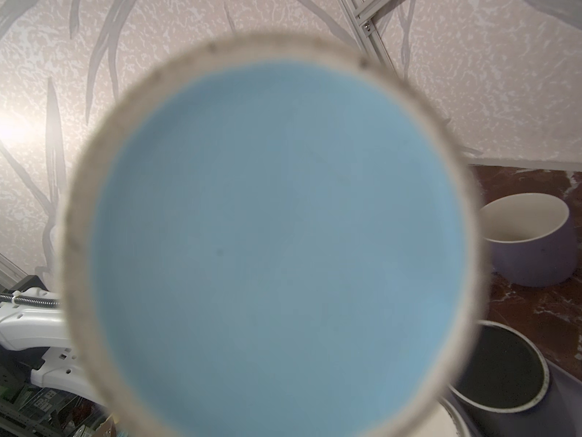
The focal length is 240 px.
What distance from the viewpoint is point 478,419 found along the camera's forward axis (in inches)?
9.61

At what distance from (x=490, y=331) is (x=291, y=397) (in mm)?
260

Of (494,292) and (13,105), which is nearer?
(494,292)

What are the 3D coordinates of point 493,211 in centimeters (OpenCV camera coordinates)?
(29.2, -0.9, 40.0)

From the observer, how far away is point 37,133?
0.484m

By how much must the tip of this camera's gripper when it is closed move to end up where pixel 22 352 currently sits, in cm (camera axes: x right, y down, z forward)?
(-34.4, 11.6, 18.9)

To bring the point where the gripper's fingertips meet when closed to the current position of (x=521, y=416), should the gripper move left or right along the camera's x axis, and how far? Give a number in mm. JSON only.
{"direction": "right", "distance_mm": 193}

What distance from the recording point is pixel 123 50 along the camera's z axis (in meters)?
0.500

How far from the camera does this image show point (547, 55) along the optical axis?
427 mm

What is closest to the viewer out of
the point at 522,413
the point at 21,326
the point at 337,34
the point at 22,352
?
the point at 522,413

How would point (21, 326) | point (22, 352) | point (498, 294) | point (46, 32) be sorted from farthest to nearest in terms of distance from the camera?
point (46, 32)
point (498, 294)
point (22, 352)
point (21, 326)

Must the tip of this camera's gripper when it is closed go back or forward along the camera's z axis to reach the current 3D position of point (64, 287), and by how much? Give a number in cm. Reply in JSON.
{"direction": "back", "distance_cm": 2.8}

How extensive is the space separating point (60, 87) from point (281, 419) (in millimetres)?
726

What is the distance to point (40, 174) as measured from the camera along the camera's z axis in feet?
1.656

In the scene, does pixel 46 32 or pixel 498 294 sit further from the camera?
pixel 46 32

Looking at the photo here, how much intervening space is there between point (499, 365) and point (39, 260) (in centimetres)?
87.7

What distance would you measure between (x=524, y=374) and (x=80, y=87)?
81.0 centimetres

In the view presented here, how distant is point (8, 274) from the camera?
51.1 centimetres

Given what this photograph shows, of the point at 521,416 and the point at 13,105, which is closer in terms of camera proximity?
the point at 521,416

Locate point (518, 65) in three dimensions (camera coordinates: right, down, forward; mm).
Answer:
(372, -238, 463)

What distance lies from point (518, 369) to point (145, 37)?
762 mm

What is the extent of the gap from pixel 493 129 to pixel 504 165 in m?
0.073

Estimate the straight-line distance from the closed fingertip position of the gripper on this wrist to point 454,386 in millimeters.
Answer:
243

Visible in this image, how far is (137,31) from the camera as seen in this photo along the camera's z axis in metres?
0.500

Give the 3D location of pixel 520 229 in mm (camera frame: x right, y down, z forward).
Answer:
(333, 15, 407)

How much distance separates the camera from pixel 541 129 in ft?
1.653

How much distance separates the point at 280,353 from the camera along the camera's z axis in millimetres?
93
